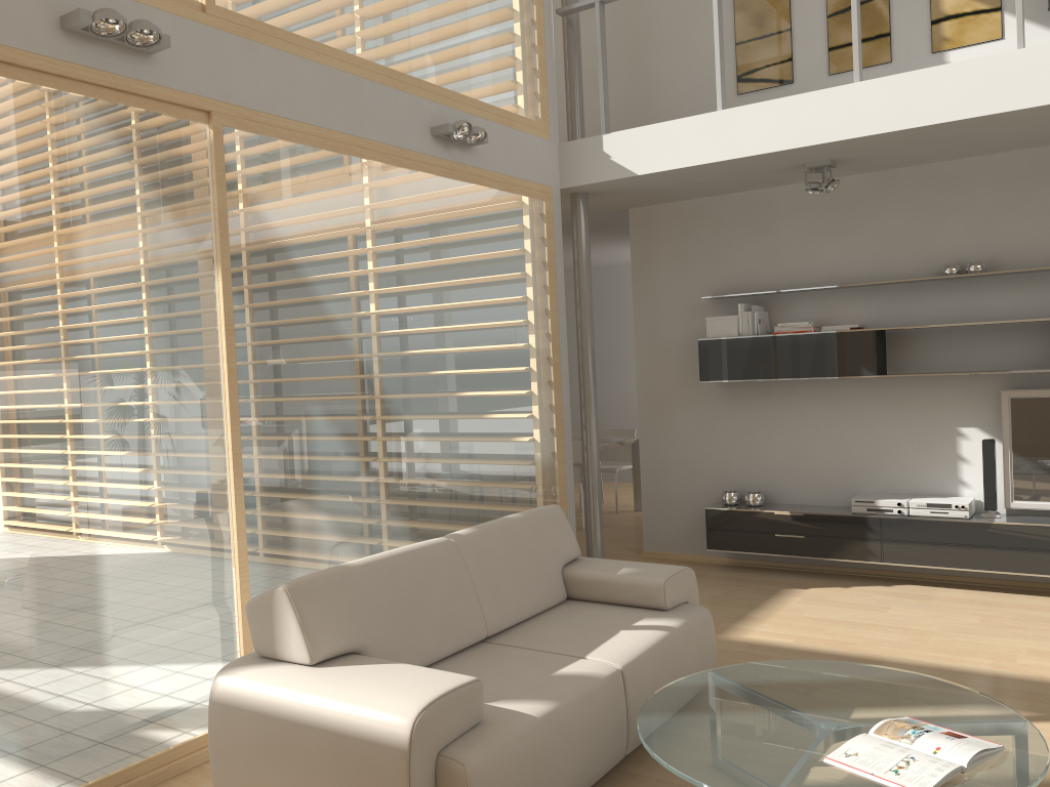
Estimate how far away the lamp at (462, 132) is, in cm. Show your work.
Edge pixels: (431, 127), (487, 135)
Physical size ~ 31.2 cm
Size in pixels = sqrt((487 - 431)**2 + (135 - 127)**2) = 57 px
Focal length ~ 910 px
Distance = focal length * physical size / size in pixels = 910 * 31.2 / 57 = 498.1 cm
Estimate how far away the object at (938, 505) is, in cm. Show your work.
Edge pixels: (909, 504), (975, 507)
Physical size ~ 41.8 cm
Size in pixels = sqrt((975 - 909)**2 + (507 - 504)**2) = 66 px
Distance = focal length * physical size / size in pixels = 910 * 41.8 / 66 = 576.3 cm
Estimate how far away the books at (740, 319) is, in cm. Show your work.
Edge pixels: (740, 302), (740, 336)
Physical size ~ 23.8 cm
Size in pixels = 336 - 302 = 34 px
Distance = focal length * physical size / size in pixels = 910 * 23.8 / 34 = 637.0 cm
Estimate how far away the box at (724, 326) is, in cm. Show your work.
Edge pixels: (706, 327), (738, 325)
Physical size ~ 22.8 cm
Size in pixels = sqrt((738 - 706)**2 + (327 - 325)**2) = 32 px
Distance = focal length * physical size / size in pixels = 910 * 22.8 / 32 = 648.4 cm
